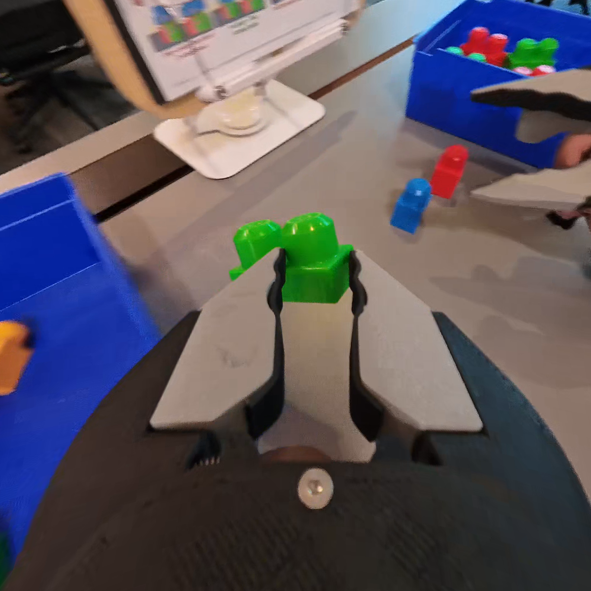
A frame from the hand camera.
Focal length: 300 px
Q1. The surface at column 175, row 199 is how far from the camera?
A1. 391 mm

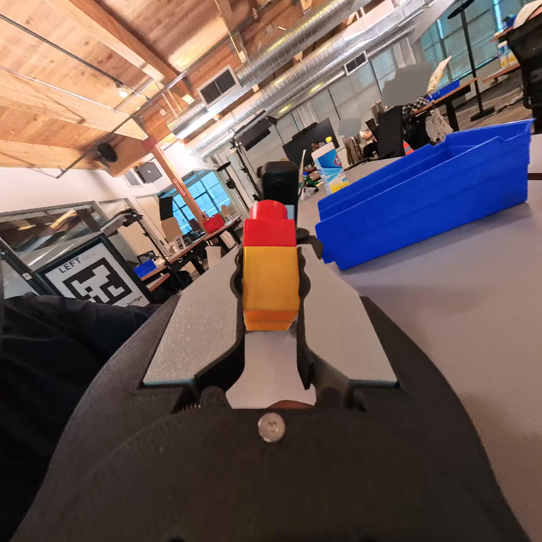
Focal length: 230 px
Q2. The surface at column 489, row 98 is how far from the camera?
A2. 4768 mm

